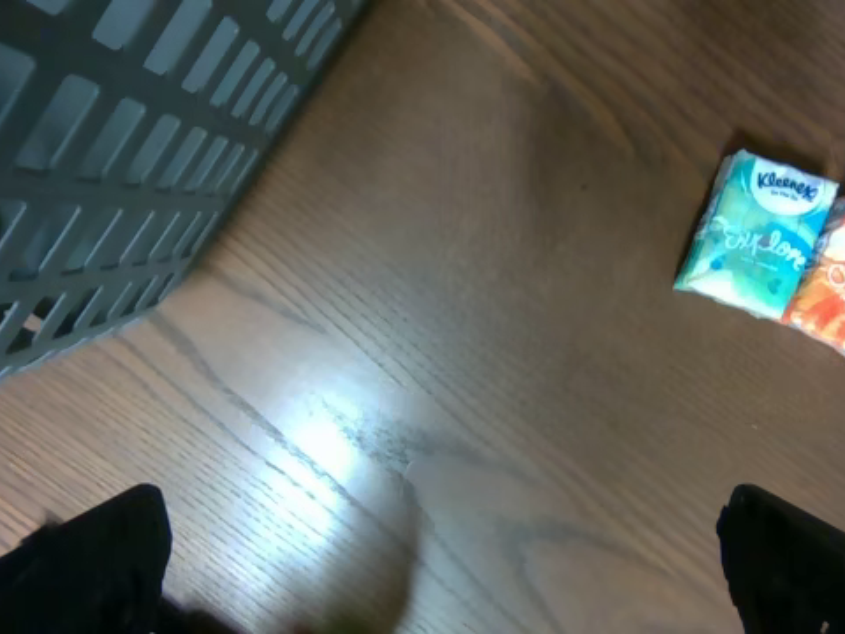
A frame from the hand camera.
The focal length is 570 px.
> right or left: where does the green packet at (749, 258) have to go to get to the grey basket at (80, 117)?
Left
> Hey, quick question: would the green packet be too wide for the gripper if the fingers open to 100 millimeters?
Nope
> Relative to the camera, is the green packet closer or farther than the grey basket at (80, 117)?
Farther
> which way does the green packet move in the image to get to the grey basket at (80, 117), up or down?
Up
